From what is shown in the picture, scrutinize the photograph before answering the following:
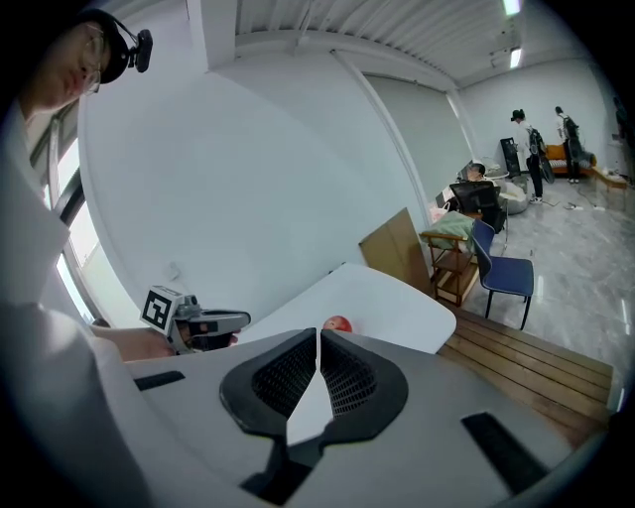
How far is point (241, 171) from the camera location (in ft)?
2.296

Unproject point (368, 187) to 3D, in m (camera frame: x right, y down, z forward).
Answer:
(0.344, -0.495, 1.015)

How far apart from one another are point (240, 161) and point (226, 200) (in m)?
0.236

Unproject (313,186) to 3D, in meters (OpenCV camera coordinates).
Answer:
(-0.050, -0.417, 0.862)

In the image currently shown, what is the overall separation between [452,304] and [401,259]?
0.695m

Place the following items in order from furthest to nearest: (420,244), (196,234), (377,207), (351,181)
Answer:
(420,244), (377,207), (351,181), (196,234)

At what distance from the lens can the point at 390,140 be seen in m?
1.062

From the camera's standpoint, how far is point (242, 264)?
2.508 feet

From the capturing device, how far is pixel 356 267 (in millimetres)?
711

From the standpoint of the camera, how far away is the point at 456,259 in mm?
915

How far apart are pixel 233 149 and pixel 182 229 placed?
0.518m

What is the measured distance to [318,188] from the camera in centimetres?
87.8

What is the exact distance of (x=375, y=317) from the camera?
0.408 metres

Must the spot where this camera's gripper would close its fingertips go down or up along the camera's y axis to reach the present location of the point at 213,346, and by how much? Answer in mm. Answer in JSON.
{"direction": "down", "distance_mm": 118}

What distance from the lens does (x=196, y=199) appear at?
0.633m

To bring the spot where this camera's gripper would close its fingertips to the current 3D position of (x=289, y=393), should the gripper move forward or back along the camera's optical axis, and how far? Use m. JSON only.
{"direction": "back", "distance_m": 0.038}

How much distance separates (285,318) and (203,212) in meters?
0.683

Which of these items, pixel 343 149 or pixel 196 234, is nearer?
pixel 196 234

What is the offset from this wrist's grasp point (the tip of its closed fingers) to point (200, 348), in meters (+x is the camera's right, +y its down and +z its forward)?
(-0.205, 0.112, 0.090)

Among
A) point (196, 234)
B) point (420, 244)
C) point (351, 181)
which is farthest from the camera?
point (420, 244)

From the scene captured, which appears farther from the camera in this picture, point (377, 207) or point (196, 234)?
point (377, 207)

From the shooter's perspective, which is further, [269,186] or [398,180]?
[398,180]

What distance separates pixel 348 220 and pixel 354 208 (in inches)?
3.83

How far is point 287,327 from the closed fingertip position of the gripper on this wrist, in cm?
55.2

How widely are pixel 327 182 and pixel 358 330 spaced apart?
843 mm

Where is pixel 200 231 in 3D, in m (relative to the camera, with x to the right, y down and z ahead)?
(-0.632, -0.122, 0.662)

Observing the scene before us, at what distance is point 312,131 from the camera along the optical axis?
81.0cm
